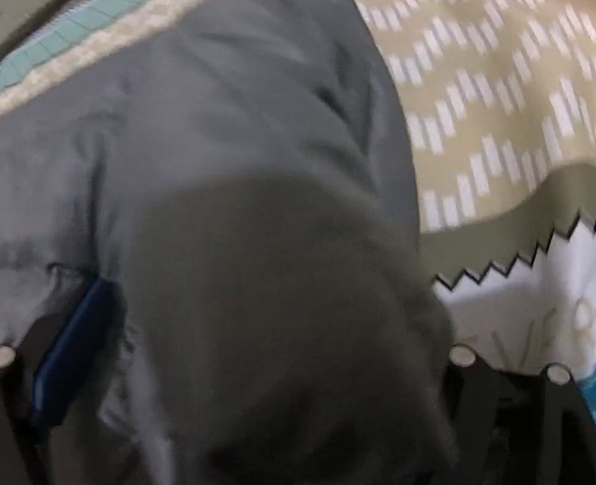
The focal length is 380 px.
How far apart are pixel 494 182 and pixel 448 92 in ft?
0.147

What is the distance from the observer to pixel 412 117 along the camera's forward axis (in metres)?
0.142

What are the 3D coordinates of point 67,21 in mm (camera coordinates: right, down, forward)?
(-288, -279, 350)

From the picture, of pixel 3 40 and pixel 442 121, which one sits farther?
pixel 3 40

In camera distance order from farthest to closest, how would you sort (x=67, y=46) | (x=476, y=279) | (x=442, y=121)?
(x=67, y=46) → (x=442, y=121) → (x=476, y=279)

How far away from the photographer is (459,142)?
0.425ft

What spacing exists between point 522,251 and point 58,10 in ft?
1.892

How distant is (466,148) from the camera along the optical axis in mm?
127

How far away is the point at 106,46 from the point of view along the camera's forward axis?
0.936 ft

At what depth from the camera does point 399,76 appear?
5.88 inches

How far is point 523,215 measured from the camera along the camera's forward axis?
103 millimetres

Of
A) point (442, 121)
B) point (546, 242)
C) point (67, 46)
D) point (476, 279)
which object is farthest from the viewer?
point (67, 46)

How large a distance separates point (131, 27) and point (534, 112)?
327 millimetres

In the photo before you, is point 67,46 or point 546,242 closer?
point 546,242

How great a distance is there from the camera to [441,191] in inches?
5.07

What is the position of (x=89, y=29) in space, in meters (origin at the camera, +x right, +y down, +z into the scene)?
(-0.226, -0.233, 0.319)

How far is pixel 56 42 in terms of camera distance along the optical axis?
13.56 inches

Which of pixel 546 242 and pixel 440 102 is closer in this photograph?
pixel 546 242

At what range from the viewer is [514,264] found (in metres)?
0.104

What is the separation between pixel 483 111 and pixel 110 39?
331mm

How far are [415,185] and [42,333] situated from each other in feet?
0.413

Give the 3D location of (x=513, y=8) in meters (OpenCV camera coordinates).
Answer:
(0.103, -0.096, 0.123)

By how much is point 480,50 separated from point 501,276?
0.293ft
